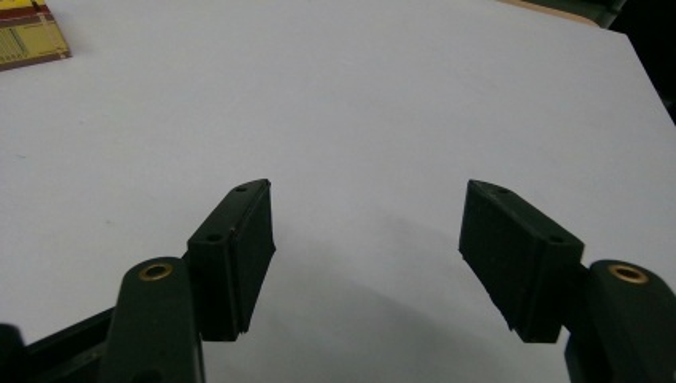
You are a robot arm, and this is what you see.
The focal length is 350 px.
A straight line from pixel 509,32 to the box at 27,37 would be 32 centimeters long.
The distance between the camera and the box at 27,37 comes out to 17 centimeters.
The distance between the camera and pixel 329,107 comes out to 18 centimeters.
In this image, the depth of pixel 490,318 is roughly 12 centimeters.
The vector from pixel 370,158 to pixel 490,318 has a length of 8 centimeters.
Seen from the camera, pixel 453,39 lies at a depth of 26 centimeters.
